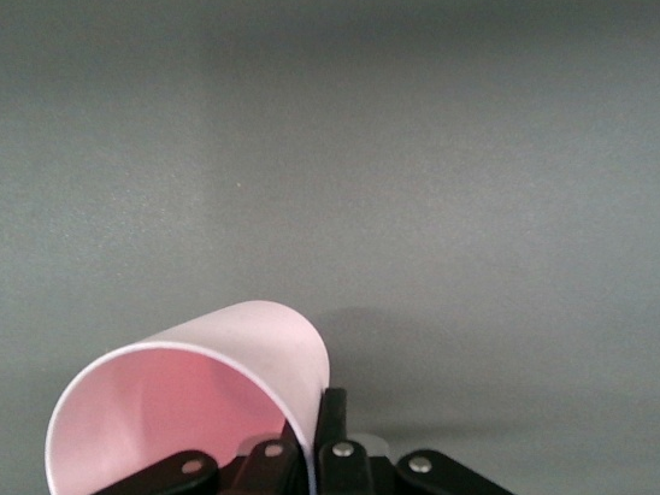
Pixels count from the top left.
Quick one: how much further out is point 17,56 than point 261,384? 5.7 in
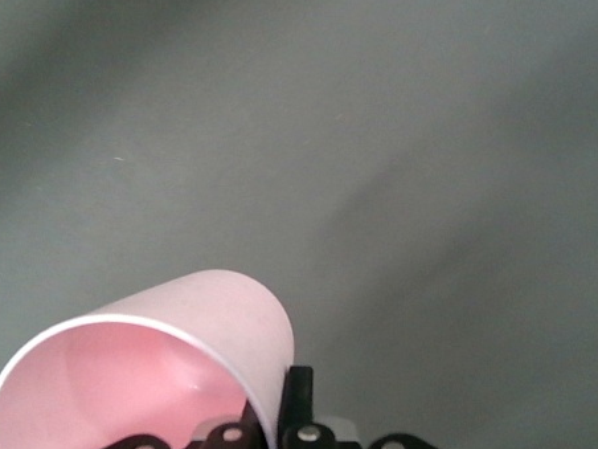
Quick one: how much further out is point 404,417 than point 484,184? 3.3 in
